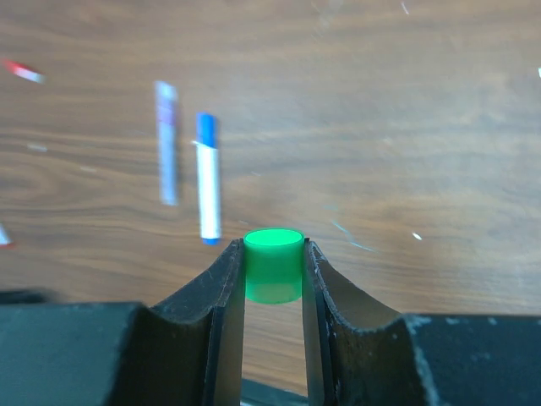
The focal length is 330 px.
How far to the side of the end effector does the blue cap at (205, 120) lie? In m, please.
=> 0.066 left
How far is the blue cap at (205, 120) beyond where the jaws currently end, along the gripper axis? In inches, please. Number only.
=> 7.1
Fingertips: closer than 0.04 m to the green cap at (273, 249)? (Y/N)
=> Y
